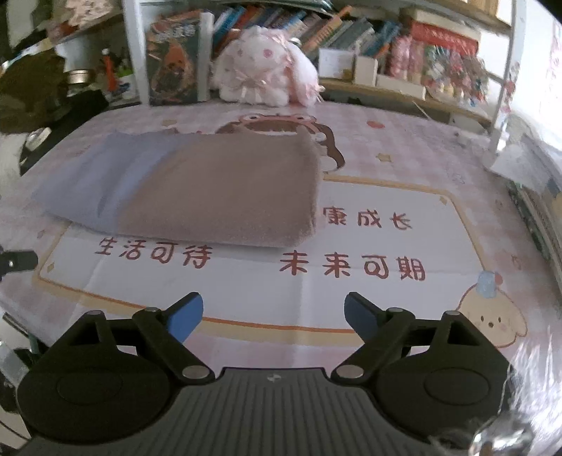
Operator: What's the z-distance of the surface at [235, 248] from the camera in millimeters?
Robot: 235 mm.
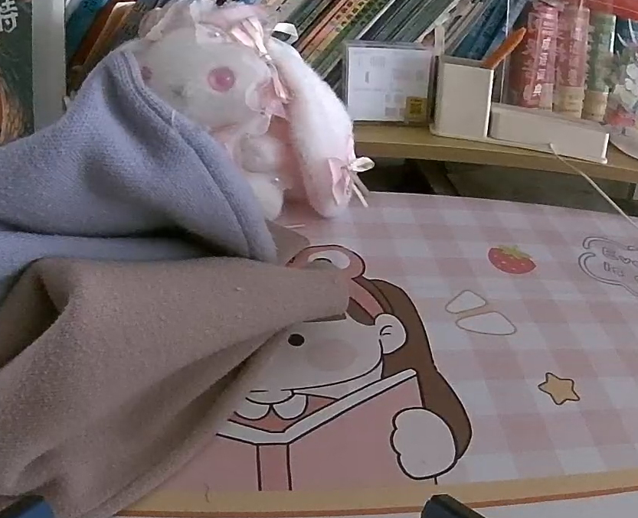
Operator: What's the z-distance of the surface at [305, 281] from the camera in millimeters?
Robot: 293 mm.
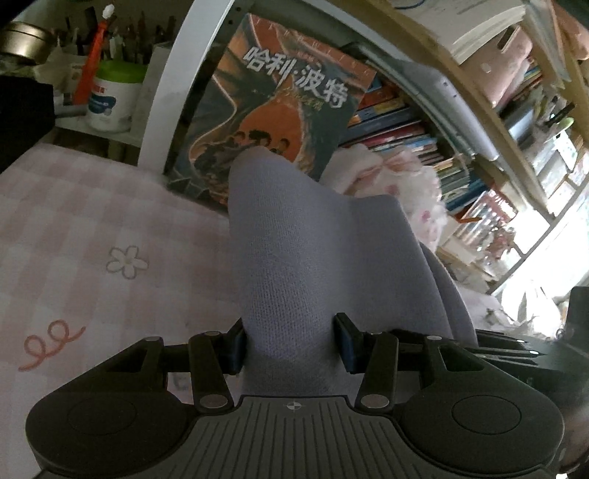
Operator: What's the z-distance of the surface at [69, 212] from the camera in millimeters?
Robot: 199 mm.
